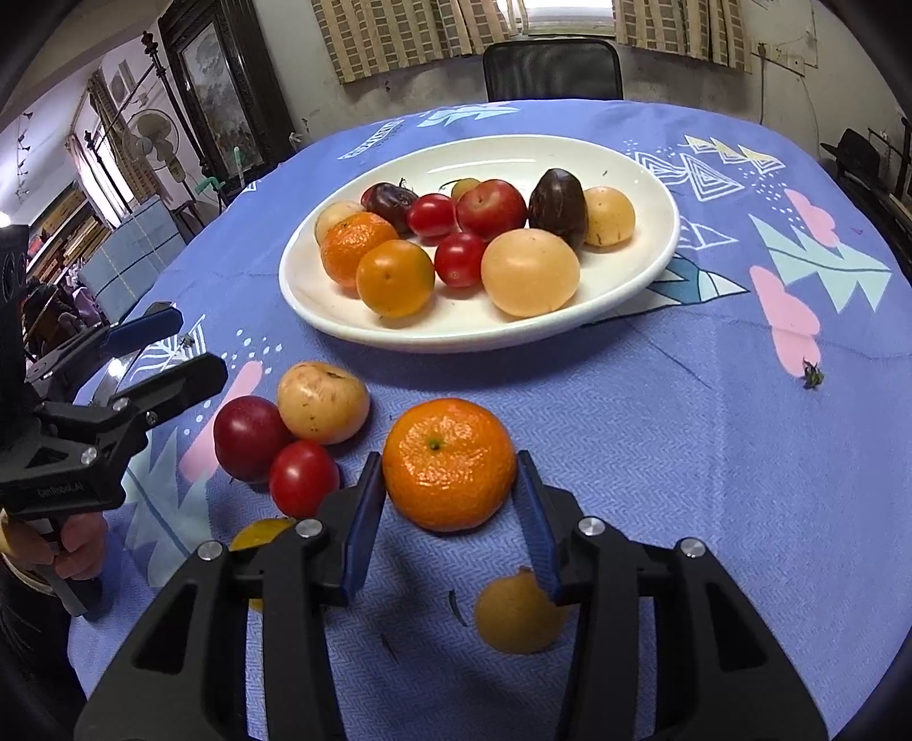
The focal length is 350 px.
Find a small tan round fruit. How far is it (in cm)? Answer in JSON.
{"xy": [324, 404], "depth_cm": 13.0}
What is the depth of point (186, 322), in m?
0.262
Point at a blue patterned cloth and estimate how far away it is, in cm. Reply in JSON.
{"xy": [676, 415], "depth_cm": 12.1}
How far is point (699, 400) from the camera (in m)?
0.121
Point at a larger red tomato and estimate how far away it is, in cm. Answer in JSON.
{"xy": [302, 474], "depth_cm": 11.9}
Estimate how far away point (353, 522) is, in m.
0.082
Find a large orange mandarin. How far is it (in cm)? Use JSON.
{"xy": [448, 451], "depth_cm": 10.5}
